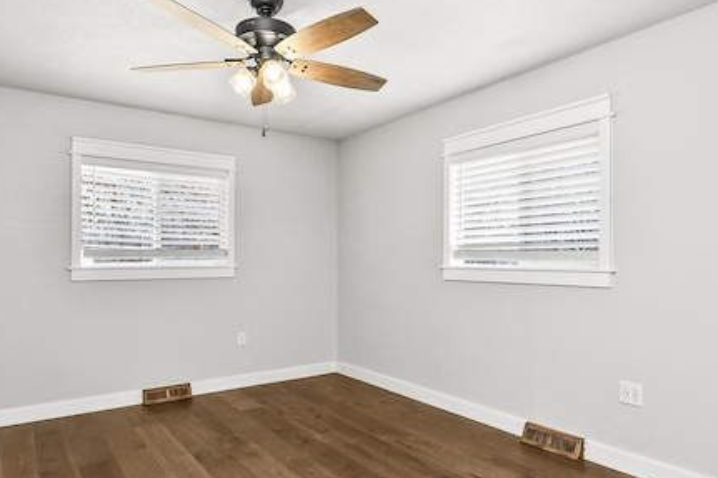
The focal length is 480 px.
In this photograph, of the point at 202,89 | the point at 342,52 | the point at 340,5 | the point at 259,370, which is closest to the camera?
the point at 340,5

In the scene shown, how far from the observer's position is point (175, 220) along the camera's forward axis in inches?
168

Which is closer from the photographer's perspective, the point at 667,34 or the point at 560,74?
the point at 667,34

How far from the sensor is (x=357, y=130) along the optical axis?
488cm

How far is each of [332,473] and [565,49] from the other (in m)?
2.86

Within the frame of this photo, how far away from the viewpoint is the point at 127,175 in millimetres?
4063

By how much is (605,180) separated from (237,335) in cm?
331

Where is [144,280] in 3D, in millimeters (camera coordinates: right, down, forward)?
(-1822, 363, 4056)

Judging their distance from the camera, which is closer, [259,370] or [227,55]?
[227,55]

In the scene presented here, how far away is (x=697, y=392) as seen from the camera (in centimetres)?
246

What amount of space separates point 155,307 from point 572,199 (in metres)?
3.36

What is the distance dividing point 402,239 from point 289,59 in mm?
2286

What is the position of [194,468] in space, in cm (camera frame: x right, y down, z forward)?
(-96, 134, 270)

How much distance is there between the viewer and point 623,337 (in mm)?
2770

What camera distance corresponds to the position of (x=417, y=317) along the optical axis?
4.19m

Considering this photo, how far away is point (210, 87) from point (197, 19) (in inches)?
65.9

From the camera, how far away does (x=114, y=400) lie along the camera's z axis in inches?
151

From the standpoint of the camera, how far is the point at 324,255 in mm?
5141

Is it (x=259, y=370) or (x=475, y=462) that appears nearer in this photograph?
(x=475, y=462)

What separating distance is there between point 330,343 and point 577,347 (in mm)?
2742

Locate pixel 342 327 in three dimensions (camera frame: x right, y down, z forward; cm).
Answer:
(-18, 95, 509)

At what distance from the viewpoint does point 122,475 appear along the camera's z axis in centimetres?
261

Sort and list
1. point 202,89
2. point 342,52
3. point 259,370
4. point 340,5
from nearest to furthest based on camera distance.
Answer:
point 340,5 < point 342,52 < point 202,89 < point 259,370
